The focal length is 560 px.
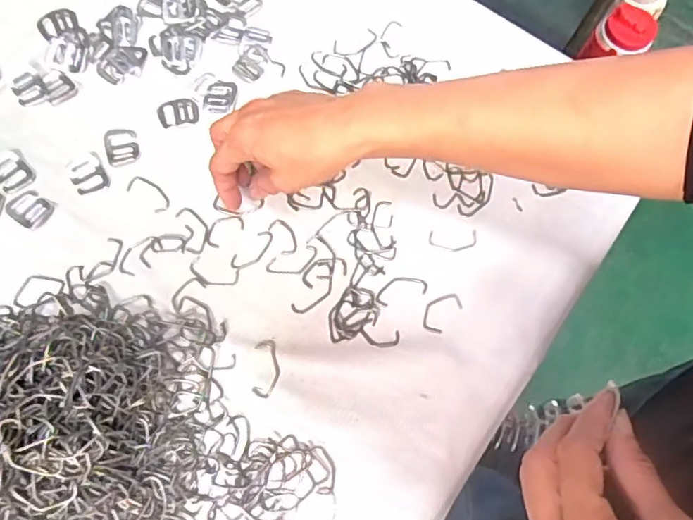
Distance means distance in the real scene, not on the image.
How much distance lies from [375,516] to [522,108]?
0.279 m

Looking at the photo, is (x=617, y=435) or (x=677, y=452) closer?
(x=617, y=435)

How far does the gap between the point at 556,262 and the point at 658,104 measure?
0.605ft

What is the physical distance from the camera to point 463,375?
409mm

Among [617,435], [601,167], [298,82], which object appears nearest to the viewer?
[617,435]

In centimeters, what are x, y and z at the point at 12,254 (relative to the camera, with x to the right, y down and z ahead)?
(-25.6, -0.5, 42.9)

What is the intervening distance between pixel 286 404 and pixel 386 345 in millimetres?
84

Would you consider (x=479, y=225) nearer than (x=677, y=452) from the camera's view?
No

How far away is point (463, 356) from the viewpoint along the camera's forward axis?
1.356ft

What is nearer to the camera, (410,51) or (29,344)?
(29,344)

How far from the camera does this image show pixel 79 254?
430mm

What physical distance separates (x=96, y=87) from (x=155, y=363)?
24.5 centimetres

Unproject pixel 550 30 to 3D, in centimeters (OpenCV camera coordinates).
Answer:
(59.1, -66.4, 162.3)

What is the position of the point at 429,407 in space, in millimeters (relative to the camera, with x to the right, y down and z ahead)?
(60, 106, 402)

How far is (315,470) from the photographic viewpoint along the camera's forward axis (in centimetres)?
38.8

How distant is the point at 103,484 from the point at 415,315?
240 mm

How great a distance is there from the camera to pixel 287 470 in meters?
0.387

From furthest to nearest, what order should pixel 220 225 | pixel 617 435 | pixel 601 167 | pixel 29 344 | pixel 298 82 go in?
pixel 298 82 > pixel 220 225 > pixel 29 344 > pixel 601 167 > pixel 617 435

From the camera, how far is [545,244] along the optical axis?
1.477 ft

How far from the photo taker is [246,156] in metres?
0.373

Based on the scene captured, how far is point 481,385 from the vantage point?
40.6 cm

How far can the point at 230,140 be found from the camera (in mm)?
373

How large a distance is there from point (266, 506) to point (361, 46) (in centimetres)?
38.0
